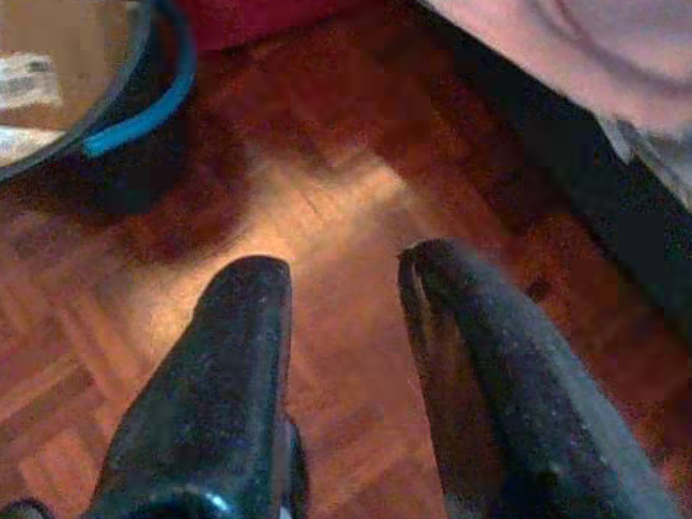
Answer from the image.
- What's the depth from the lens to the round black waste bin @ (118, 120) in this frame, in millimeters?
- 518 mm
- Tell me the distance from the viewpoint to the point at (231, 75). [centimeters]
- 76.9 cm
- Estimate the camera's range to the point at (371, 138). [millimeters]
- 759 mm
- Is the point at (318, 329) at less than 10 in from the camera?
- No
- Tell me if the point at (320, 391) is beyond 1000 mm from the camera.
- No
